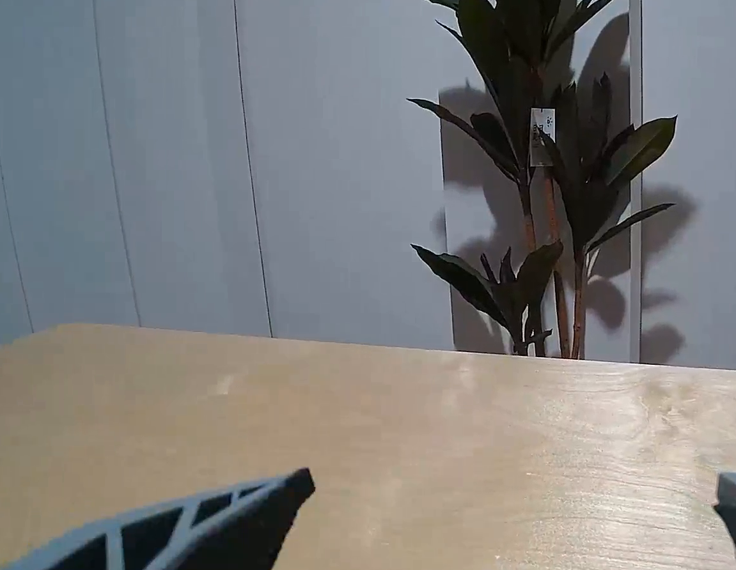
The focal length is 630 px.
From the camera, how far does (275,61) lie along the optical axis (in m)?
2.058

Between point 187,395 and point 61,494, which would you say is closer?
point 61,494

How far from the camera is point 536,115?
1304mm

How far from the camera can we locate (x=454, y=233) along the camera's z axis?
1.669 meters

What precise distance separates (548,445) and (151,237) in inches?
79.02

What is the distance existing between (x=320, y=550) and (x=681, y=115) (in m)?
1.504

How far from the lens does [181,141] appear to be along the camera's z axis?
208.0 cm

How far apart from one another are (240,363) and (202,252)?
1.510 meters

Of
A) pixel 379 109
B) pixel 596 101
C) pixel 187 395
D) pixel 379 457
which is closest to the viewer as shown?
pixel 379 457

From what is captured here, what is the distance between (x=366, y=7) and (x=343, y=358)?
4.833ft

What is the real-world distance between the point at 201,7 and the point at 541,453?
76.02 inches

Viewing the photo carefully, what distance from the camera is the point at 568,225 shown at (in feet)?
4.759

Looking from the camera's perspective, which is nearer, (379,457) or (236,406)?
(379,457)

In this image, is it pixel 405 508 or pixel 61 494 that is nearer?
pixel 405 508

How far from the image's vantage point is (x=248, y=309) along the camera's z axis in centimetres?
223.2

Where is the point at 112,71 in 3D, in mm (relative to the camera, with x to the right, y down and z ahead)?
(-843, -692, 2135)

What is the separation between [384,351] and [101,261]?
178.1cm

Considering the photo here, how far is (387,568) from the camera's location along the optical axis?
1.084 feet

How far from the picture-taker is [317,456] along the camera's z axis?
18.60 inches

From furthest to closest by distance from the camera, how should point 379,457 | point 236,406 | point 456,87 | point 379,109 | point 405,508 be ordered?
point 379,109 > point 456,87 > point 236,406 > point 379,457 > point 405,508

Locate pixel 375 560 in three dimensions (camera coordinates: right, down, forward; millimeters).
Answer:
(0, 151, 339)

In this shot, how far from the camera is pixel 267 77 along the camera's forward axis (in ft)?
6.844

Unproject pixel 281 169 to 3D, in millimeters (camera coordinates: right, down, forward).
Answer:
(-294, -382, 2139)
